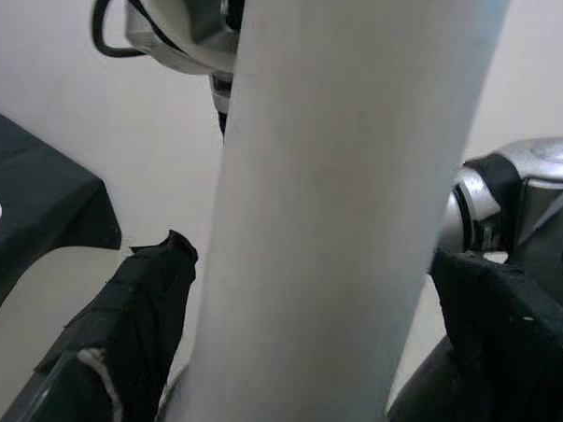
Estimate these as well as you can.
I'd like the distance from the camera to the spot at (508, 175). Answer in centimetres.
24.3
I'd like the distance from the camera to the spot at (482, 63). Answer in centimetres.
7.8
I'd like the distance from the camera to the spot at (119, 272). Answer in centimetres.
8.0
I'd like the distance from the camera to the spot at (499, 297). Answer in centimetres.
7.1
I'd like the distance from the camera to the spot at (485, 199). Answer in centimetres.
24.2
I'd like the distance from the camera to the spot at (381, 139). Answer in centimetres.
6.6
